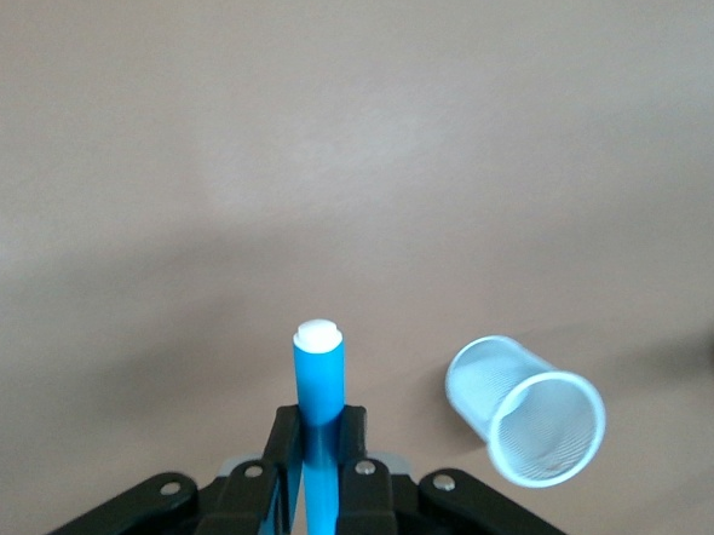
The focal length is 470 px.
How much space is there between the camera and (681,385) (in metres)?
0.47

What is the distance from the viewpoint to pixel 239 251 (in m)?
0.38

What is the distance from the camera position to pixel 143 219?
367mm

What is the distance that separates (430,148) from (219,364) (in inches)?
10.02

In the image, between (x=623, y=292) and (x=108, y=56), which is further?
(x=623, y=292)

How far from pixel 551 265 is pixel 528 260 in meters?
0.02

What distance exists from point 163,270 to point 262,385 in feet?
0.41

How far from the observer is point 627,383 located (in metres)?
0.46

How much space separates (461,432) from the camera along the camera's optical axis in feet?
1.44

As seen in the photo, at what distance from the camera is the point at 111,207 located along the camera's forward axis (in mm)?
362

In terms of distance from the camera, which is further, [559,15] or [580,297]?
[580,297]

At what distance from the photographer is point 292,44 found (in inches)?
14.34

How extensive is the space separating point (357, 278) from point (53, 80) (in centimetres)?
27.8

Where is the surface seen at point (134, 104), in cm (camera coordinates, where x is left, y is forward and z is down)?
(17.0, 35.3, -12.5)

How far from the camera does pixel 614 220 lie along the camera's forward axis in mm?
430

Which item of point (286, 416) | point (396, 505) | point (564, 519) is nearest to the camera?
point (396, 505)

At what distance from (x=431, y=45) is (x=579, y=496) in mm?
451

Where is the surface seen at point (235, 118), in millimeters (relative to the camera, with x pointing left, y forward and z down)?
(96, 366, -118)

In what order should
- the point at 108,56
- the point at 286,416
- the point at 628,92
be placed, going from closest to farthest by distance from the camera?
the point at 286,416 → the point at 108,56 → the point at 628,92

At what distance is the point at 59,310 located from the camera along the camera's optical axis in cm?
36.7

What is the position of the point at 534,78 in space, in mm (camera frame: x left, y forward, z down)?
(-152, 398, -162)

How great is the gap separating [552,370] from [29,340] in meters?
0.41

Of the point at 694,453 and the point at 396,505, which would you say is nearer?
the point at 396,505
